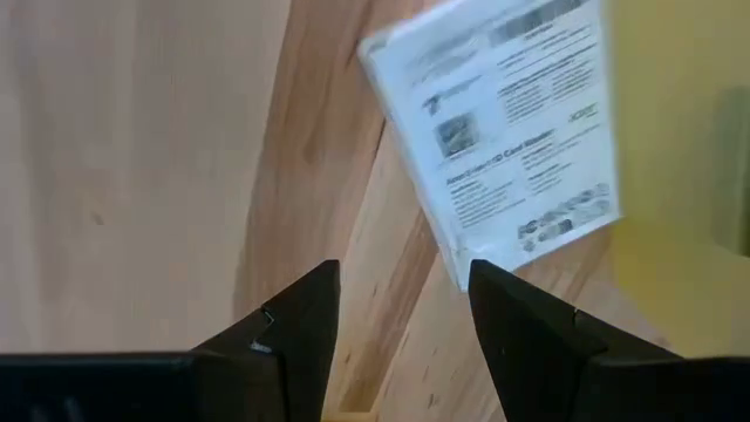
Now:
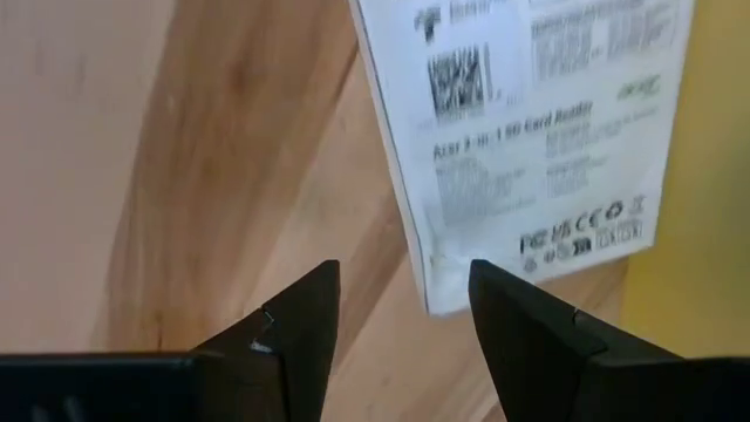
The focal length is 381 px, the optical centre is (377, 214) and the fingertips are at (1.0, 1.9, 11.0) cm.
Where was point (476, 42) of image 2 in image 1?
[464, 109]
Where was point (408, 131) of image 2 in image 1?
[428, 171]
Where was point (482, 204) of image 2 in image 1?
[486, 209]
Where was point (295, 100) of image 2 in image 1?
[348, 160]
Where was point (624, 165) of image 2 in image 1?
[584, 165]
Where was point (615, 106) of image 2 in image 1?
[568, 128]
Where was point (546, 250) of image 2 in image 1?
[539, 233]
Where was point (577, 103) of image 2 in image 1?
[540, 132]
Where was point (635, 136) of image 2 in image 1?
[588, 144]
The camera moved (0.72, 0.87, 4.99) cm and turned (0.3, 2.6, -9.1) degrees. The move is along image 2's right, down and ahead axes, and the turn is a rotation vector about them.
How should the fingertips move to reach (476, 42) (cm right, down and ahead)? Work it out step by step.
Match in image 1: (464, 109)
Lens distortion: small
With the camera's turn undone = (464, 109) rotated by (-0.3, -2.6, 9.1) degrees = (461, 126)
Parallax in y = 126 - 42 = 84 px
Pixels from centre = 126 - 214 = -88 px
Depth = (focal length * move down - pixels from centre * move ahead) / parallax = (381 * 0.87 - (-88) * 4.99) / 84 = (331.47 - (-439.12)) / 84 = 770.59 / 84 = 9.2 cm
Right of the camera = (x - centre x) * depth / focal length = (476 - 377) * 9.2 / 381 = 2.4 cm
Down from the camera = (y - centre y) * depth / focal length = (42 - 214) * 9.2 / 381 = -4.2 cm
Offset = (right, down, depth) - fingertips = (2.4, -4.2, 9.2) - (1.0, 1.9, 11.0) = (1.4, -6.1, -1.8) cm
Between the fingers? no
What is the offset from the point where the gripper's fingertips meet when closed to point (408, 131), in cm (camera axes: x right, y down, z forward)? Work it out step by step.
Match in image 1: (428, 171)
Lens distortion: small
With the camera's turn undone = (428, 171) rotated by (-0.3, -2.6, 9.1) degrees = (416, 180)
Parallax in y = 180 - 131 = 49 px
Pixels from centre = 180 - 214 = -34 px
Depth = (focal length * move down - pixels from centre * move ahead) / parallax = (381 * 0.87 - (-34) * 4.99) / 49 = (331.47 - (-169.66)) / 49 = 501.13 / 49 = 10.2 cm
Right of the camera = (x - centre x) * depth / focal length = (408 - 377) * 10.2 / 381 = 0.8 cm
Down from the camera = (y - centre y) * depth / focal length = (131 - 214) * 10.2 / 381 = -2.2 cm
Offset = (right, down, depth) - fingertips = (0.8, -2.2, 10.2) - (1.0, 1.9, 11.0) = (-0.2, -4.1, -0.8) cm
Between the fingers? no
